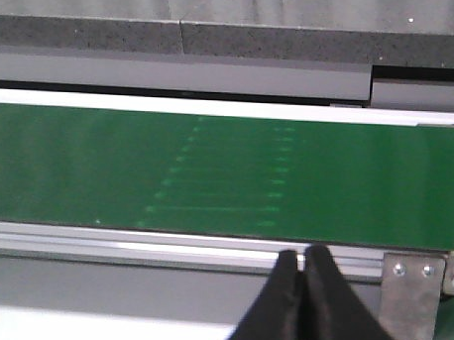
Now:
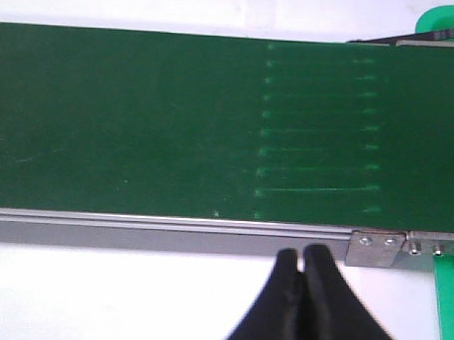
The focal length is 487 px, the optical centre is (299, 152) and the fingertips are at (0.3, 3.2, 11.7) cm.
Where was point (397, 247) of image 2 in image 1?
[438, 285]
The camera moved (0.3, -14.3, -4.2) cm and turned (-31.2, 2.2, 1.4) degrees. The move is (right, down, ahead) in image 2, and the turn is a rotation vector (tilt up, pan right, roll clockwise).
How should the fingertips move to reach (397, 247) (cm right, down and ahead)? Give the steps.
In image 1: (438, 285)
Lens distortion: small
Without the rotation = (438, 285) rotated by (31.2, -2.2, -1.4) degrees = (418, 10)
Shift in y = 10 - 247 = -237 px
Pixels from centre = 10 - 152 = -142 px
Depth = (focal length * move down - pixels from centre * move ahead) / shift = (487 * (-14.3) - (-142) * (-4.2)) / (-237) = (-6964.1 - 596.4) / (-237) = -7560.5 / (-237) = 31.9 cm
Right of the camera = (x - centre x) * depth / focal length = (397 - 299) * 31.9 / 487 = 6.4 cm
Down from the camera = (y - centre y) * depth / focal length = (247 - 152) * 31.9 / 487 = 6.2 cm
From the fingertips = (right, down, depth) - fingertips = (6.4, 6.2, 31.9) - (0.3, 3.2, 11.7) = (6.1, 3.0, 20.2) cm
Between the fingers? no
